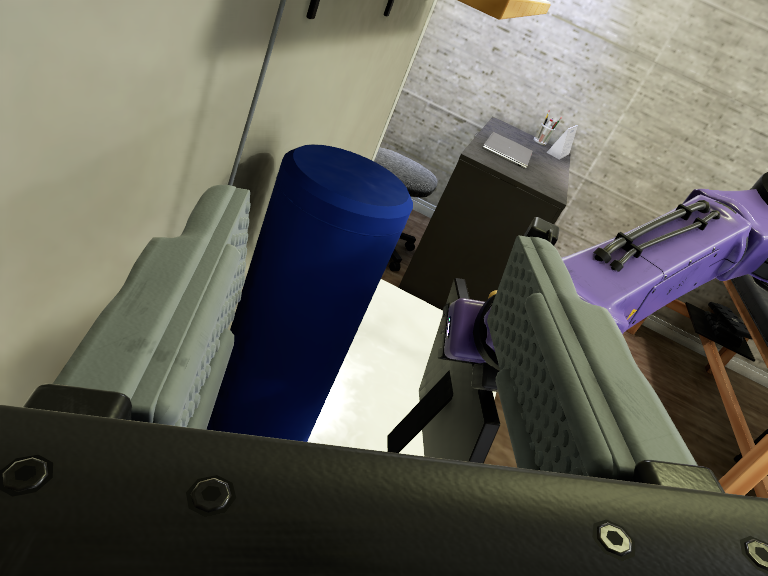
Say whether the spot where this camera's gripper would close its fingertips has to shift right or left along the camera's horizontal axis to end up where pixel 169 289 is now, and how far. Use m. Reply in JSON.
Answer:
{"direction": "left", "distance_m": 0.035}

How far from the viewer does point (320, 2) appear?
0.62 meters

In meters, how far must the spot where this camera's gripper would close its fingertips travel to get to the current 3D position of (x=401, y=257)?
3.03

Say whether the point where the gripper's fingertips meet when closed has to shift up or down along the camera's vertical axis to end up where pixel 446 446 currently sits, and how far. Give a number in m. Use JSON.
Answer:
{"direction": "down", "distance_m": 0.168}

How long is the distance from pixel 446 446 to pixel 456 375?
0.07m

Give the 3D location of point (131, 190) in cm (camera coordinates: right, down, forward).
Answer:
(-19.9, -7.7, 45.9)

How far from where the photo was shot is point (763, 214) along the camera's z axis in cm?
52.5

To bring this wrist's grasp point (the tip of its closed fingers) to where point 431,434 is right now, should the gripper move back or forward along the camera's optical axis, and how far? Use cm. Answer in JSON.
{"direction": "forward", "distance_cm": 51.1}

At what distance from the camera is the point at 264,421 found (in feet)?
2.38

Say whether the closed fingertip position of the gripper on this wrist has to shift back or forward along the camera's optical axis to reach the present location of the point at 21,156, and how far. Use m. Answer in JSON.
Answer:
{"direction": "forward", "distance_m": 0.185}

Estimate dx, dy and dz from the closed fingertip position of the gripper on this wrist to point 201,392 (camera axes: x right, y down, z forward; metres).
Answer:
(-0.034, 0.028, -0.039)

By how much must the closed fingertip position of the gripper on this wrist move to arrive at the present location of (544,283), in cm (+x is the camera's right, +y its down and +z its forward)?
(3.8, 0.7, -2.3)

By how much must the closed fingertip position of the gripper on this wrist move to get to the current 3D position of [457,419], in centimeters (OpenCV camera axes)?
(7.4, 13.6, 41.7)

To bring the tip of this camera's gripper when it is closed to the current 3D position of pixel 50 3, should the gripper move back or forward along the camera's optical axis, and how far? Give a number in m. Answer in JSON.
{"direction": "forward", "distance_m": 0.153}

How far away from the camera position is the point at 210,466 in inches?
2.43

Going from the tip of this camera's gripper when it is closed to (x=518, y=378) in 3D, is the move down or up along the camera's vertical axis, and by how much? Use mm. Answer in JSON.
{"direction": "down", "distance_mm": 28}

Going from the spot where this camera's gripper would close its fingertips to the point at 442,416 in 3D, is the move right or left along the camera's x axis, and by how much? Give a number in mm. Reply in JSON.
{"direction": "right", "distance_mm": 65}

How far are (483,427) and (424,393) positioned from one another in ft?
0.82

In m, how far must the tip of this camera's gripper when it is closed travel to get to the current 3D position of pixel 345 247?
0.45
